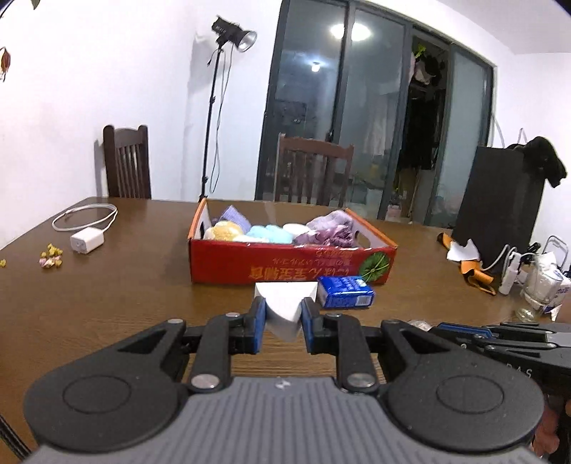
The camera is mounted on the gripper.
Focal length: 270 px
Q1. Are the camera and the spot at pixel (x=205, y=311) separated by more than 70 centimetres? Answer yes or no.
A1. No.

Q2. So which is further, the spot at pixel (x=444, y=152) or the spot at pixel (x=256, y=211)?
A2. The spot at pixel (x=444, y=152).

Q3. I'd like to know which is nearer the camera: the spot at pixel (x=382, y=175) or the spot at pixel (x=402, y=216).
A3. The spot at pixel (x=382, y=175).

